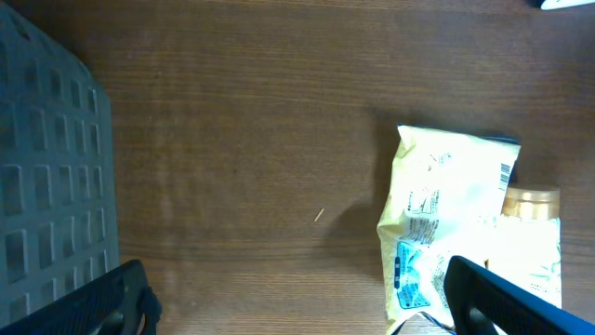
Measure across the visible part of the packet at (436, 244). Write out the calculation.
Physical span ≈ 16.9 cm
Edges: (422, 313), (459, 134)
Span in pixels = √((459 - 422)² + (313 - 134)²) = 183 px
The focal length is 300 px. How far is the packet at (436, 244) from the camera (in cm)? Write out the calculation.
Depth = focal length · physical span / span in pixels = 300 · 16.9 / 183 = 27.7 cm
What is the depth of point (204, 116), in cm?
31.6
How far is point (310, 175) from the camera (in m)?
0.318
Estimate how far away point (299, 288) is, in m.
0.317
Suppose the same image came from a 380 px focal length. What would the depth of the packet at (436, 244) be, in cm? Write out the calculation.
Depth = focal length · physical span / span in pixels = 380 · 16.9 / 183 = 35.1 cm
